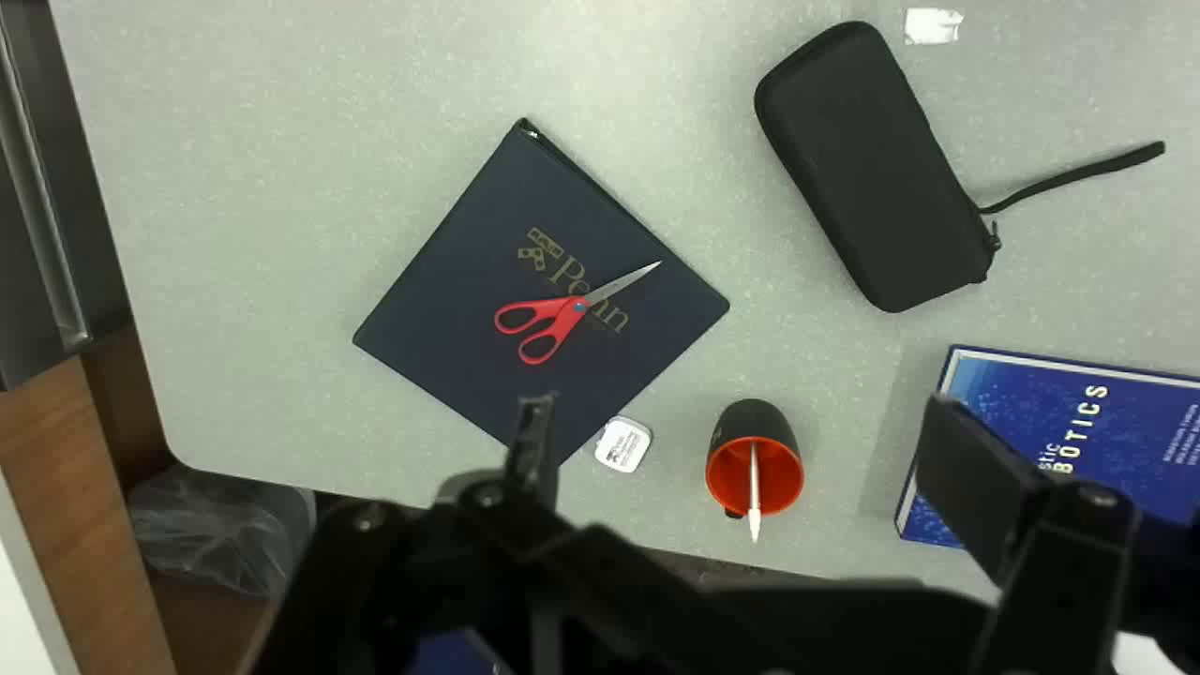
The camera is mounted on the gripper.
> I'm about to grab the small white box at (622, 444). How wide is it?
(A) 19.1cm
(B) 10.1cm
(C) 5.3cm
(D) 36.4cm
(C)
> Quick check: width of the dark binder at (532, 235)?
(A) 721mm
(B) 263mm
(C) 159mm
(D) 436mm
(B)
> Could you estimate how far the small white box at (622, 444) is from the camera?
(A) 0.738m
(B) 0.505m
(A)
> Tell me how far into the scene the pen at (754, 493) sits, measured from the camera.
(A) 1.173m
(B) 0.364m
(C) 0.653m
(C)
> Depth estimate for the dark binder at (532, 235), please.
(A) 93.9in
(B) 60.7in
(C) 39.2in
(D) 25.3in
(D)
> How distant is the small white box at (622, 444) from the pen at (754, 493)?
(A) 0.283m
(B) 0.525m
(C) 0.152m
(C)
